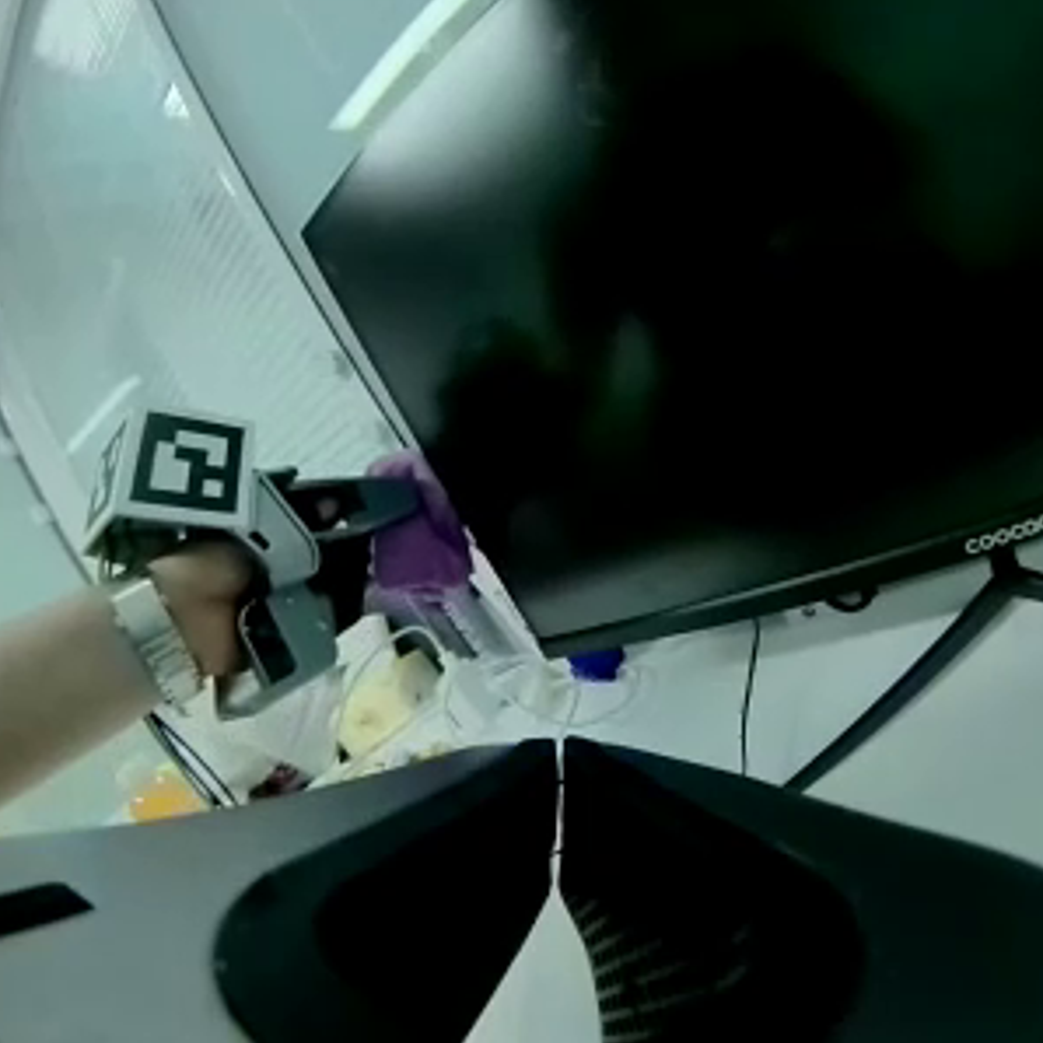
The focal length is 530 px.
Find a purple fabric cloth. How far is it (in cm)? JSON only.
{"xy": [418, 551], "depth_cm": 34.9}
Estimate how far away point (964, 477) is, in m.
0.206
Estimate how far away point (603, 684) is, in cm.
48.9
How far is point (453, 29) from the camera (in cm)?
37.2
